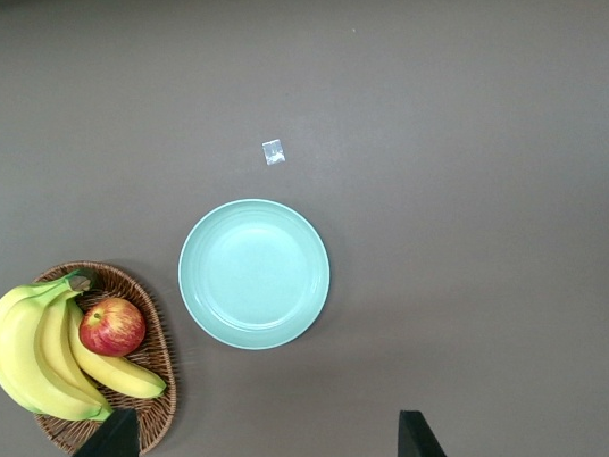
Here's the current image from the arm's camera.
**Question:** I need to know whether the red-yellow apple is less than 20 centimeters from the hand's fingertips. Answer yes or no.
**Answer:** no

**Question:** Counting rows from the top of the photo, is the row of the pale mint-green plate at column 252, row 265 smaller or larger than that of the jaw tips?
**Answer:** smaller

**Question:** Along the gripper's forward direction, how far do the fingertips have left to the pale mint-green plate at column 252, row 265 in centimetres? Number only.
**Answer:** 43.1

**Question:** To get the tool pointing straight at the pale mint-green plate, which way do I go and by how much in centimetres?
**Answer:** 5.1 left, 0.8 up

